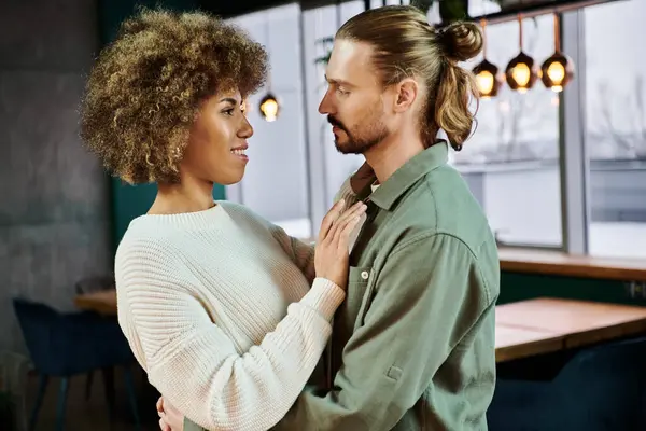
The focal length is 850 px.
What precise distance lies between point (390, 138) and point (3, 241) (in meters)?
4.24

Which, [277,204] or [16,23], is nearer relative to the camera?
[16,23]

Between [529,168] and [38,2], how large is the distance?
3.41m

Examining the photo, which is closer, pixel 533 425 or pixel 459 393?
pixel 459 393

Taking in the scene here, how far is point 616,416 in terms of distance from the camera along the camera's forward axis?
11.8 feet

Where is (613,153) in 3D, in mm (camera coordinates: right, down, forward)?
(1767, -377, 5176)

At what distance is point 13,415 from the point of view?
420 cm

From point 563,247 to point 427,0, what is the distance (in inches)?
74.8

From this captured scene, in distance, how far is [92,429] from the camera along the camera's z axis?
510cm

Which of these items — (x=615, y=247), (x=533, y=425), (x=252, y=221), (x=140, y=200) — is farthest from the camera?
(x=140, y=200)

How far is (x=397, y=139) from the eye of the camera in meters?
1.68

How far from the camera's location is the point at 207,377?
4.91ft

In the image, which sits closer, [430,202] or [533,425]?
[430,202]

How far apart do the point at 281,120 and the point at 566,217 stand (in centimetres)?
315

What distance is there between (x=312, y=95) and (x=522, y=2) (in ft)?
9.42

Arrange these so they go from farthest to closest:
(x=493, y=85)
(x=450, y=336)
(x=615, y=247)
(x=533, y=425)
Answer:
1. (x=615, y=247)
2. (x=493, y=85)
3. (x=533, y=425)
4. (x=450, y=336)

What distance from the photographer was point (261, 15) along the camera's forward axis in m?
7.02

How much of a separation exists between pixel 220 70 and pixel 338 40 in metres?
0.24

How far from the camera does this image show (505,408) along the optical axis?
11.3 ft

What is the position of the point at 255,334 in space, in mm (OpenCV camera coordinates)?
(-129, 228, 1632)

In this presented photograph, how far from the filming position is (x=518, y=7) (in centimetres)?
454

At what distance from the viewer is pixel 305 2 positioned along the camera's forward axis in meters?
6.64

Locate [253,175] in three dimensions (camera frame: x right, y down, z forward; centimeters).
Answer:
(-64, -37, 784)
